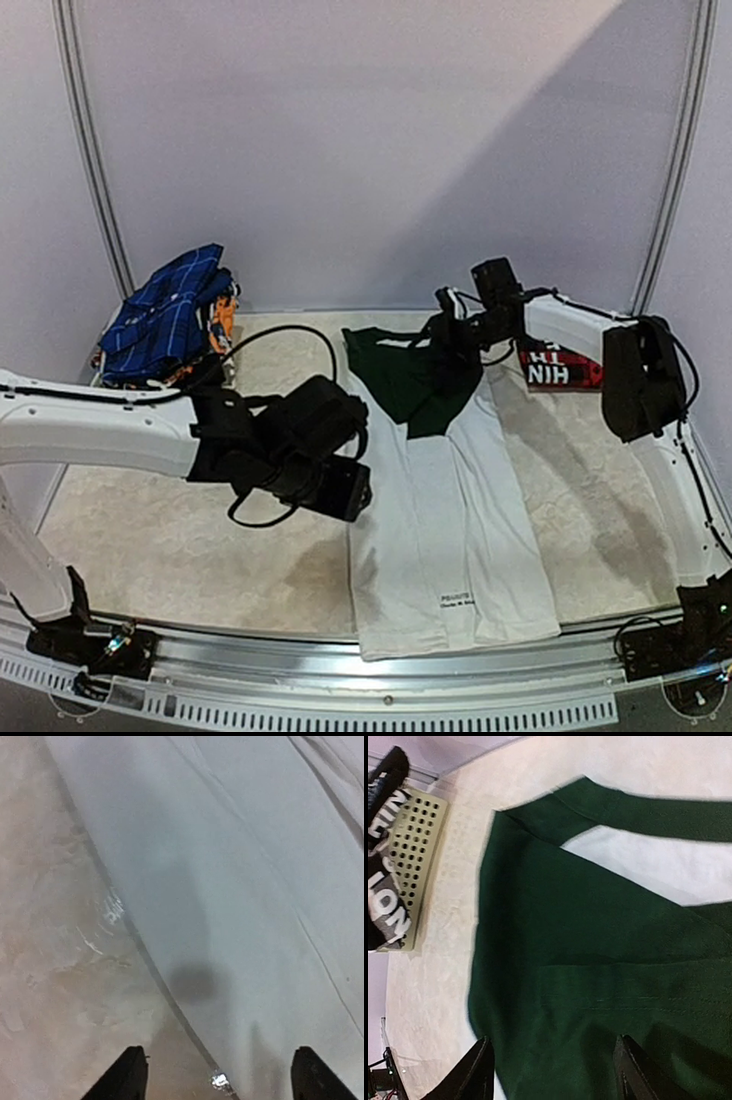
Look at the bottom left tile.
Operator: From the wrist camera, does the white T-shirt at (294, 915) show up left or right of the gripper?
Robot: right
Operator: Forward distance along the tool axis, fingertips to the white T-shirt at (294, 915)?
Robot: 12.2 centimetres
